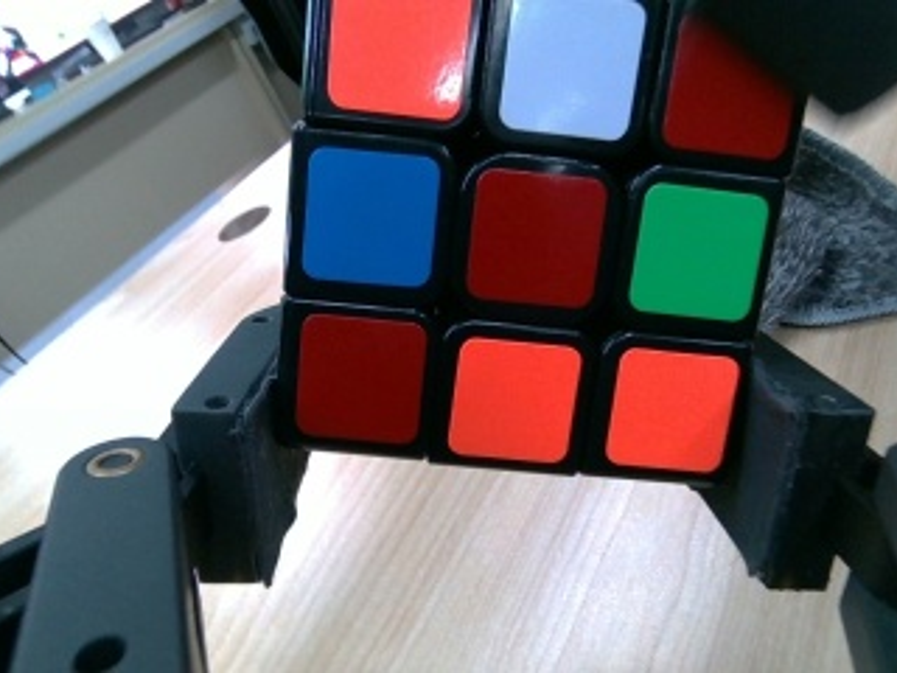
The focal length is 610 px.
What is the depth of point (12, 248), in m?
1.37
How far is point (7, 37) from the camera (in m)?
1.54
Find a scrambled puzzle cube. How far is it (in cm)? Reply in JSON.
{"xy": [548, 141], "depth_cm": 7.3}
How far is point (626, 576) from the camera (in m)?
0.17
